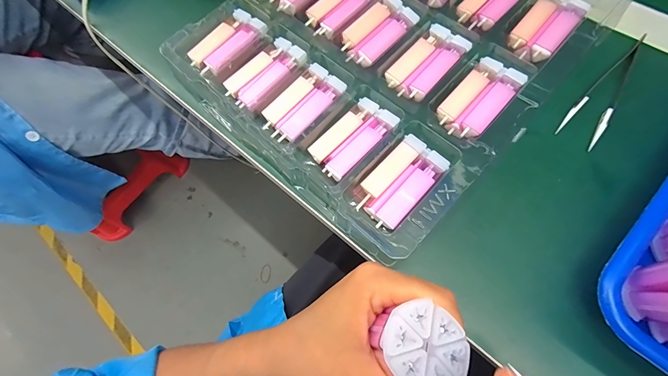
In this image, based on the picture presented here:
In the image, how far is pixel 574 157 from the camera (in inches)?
9.82

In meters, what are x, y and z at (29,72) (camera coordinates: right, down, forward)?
(-0.640, -0.243, 0.680)

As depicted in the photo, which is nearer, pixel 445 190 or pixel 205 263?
pixel 445 190

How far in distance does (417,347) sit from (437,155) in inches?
5.71

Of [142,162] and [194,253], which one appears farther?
[194,253]

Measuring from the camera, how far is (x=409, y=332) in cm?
14.6

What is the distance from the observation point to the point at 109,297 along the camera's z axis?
45.39 inches

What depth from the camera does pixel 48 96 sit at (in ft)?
2.25

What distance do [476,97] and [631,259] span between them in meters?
0.15

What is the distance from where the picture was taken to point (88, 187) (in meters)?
0.83

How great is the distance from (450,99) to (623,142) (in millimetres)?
134

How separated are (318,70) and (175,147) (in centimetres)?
64.4

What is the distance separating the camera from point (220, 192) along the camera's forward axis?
44.99 inches

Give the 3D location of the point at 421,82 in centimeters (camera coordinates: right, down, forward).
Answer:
(7.3, -8.9, 27.0)

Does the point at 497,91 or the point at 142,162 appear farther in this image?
the point at 142,162

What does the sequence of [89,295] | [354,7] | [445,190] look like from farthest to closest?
[89,295] > [354,7] > [445,190]

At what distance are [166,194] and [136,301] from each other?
1.366ft

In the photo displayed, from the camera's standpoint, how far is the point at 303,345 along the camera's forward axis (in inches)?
6.95

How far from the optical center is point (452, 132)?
260 millimetres

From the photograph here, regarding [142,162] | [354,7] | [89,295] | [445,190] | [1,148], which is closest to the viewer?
[445,190]

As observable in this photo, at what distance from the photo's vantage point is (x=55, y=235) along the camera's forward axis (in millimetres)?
1103

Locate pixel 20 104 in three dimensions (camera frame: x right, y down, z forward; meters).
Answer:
(-0.653, -0.174, 0.674)

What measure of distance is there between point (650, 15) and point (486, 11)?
5.97 inches
